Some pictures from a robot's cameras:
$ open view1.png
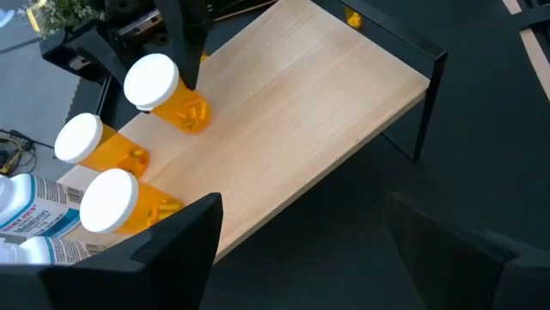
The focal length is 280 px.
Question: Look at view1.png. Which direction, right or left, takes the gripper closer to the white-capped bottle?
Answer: left

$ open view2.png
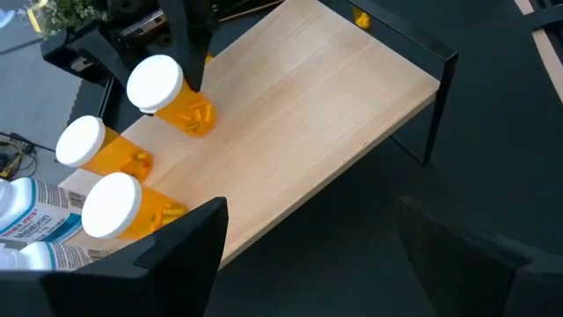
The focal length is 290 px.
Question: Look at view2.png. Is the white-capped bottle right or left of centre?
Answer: left

